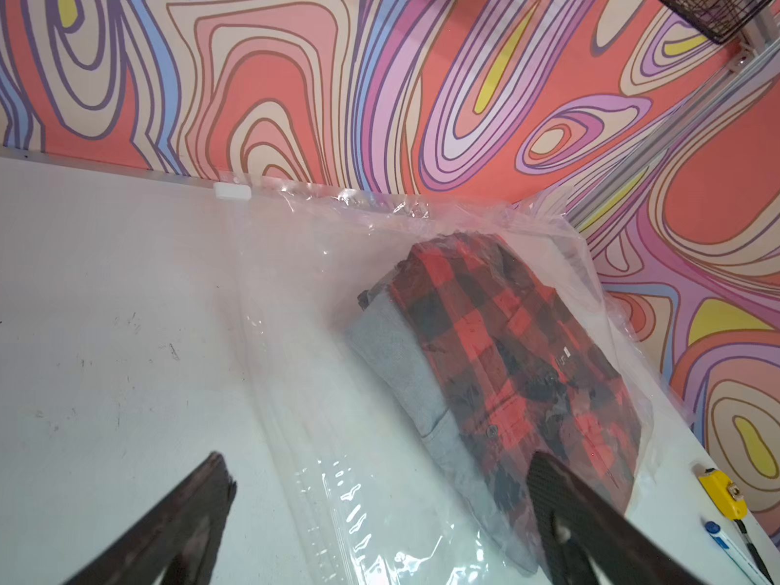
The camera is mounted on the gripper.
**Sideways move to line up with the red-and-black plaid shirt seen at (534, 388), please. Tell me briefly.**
166mm to the right, approximately.

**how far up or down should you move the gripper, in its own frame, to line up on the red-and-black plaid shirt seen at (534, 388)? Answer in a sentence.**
The up/down move of the end effector in its own frame that lines it up with the red-and-black plaid shirt seen at (534, 388) is 160mm down.

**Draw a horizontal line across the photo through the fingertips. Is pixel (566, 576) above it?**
No.

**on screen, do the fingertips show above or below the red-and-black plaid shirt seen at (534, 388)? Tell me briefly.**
In the image, the fingertips are below the red-and-black plaid shirt seen at (534, 388).

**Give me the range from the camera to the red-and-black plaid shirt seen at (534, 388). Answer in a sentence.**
The red-and-black plaid shirt seen at (534, 388) sits about 349mm away.

